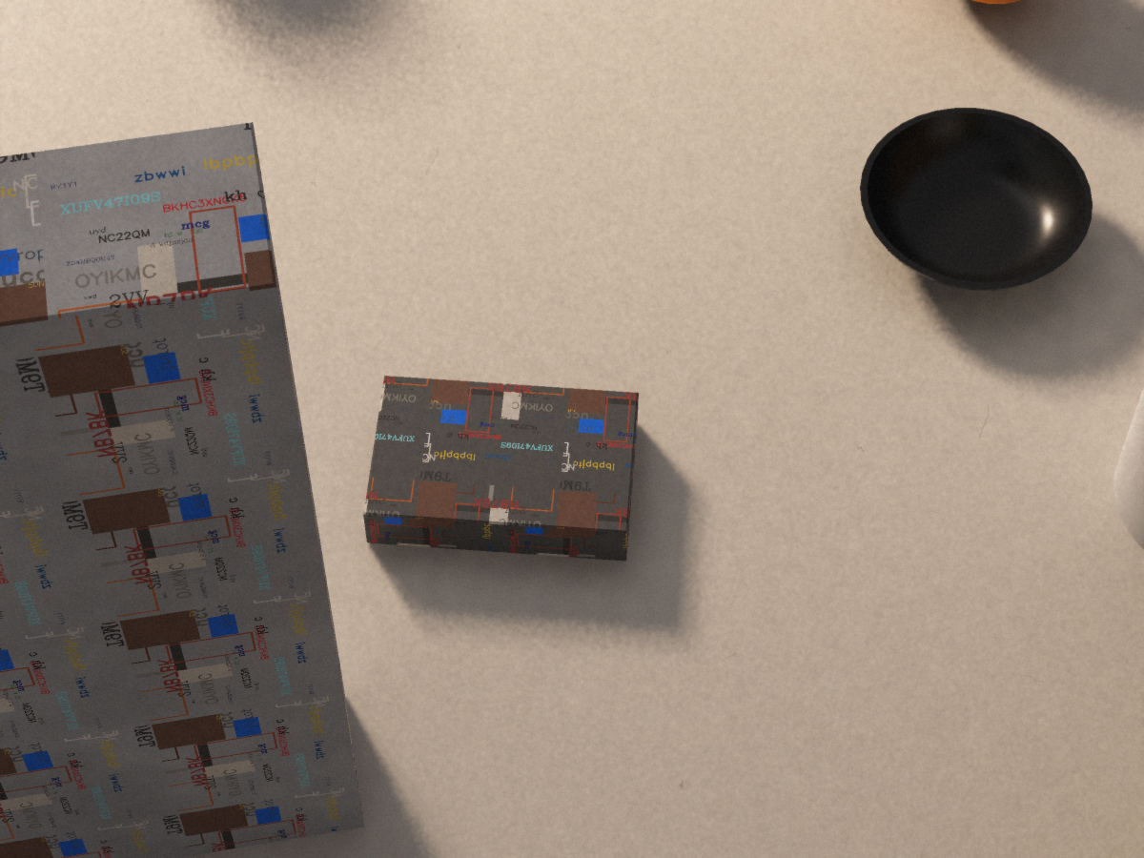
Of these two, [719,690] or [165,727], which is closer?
[165,727]

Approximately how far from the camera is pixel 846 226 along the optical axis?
3.370 feet

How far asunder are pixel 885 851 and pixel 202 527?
30.4 cm

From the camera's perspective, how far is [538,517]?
922mm

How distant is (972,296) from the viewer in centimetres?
100.7

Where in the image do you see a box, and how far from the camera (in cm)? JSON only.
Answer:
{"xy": [502, 468], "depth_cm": 93.4}

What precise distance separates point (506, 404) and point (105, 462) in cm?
30.9

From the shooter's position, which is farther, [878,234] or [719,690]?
[878,234]

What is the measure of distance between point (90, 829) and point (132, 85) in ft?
1.21

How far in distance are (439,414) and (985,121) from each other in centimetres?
27.0

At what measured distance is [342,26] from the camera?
1089mm

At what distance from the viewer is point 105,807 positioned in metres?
0.83

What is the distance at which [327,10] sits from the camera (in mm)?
1094

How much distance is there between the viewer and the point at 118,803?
82.5cm

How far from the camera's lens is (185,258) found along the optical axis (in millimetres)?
613

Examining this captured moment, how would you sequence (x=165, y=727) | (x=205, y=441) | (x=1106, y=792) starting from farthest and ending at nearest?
1. (x=1106, y=792)
2. (x=165, y=727)
3. (x=205, y=441)

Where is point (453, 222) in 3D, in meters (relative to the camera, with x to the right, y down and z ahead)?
(-0.050, -0.086, 1.028)

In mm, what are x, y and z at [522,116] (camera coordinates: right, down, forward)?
(-21, -135, 1060)
